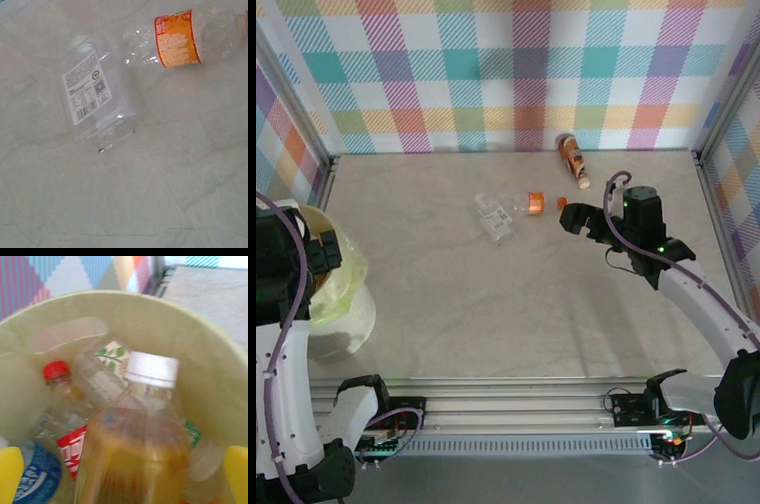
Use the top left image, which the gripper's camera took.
how far sideways is the white label at pixel (94, 95) from the tool tip
Answer:
Around 0.025 m to the left.
How much reach is still needed along the approach axis to get level with the white label at pixel (94, 95)?
Answer:
Estimated 0.252 m.
